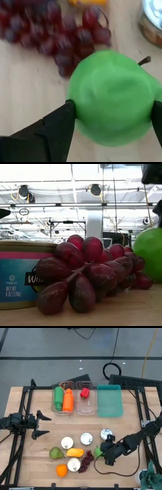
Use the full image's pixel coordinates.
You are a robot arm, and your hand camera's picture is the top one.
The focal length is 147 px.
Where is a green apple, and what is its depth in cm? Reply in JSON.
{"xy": [113, 103], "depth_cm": 9.2}
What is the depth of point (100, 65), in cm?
10.0
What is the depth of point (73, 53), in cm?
14.3
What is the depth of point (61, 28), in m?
0.14
